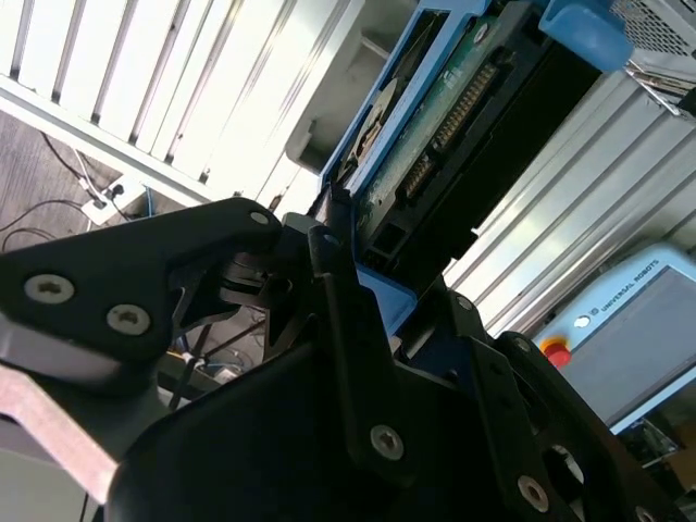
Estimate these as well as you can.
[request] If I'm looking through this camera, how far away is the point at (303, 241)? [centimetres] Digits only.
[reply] 11.8
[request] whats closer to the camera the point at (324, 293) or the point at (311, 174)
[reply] point at (324, 293)
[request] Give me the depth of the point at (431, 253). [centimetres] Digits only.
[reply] 12.2
